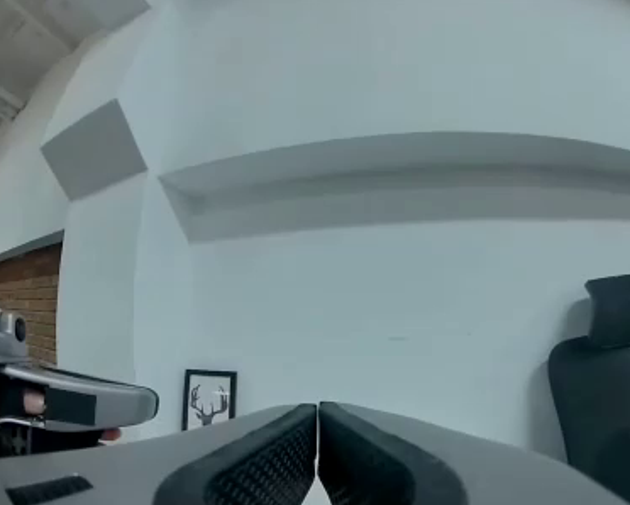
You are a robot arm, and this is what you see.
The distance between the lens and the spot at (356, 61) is 620 mm.
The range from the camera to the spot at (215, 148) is 637 mm.
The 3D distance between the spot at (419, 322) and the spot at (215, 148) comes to 684 mm.
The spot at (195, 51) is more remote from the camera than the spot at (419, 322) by 200 mm.
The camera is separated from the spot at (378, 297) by 620 mm.
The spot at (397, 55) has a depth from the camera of 602 mm.
